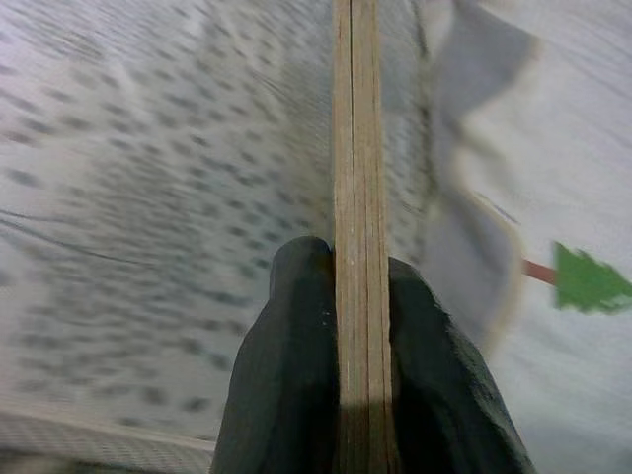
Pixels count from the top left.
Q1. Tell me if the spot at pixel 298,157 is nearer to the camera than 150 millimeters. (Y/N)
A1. N

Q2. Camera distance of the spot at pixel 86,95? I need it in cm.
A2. 17.3 centimeters

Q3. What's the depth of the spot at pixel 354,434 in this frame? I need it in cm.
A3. 6.2 centimeters

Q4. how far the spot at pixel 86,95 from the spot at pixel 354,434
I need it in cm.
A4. 17.8 centimeters

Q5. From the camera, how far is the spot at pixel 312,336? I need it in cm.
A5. 6.2 centimeters

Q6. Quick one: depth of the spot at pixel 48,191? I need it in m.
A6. 0.149 meters

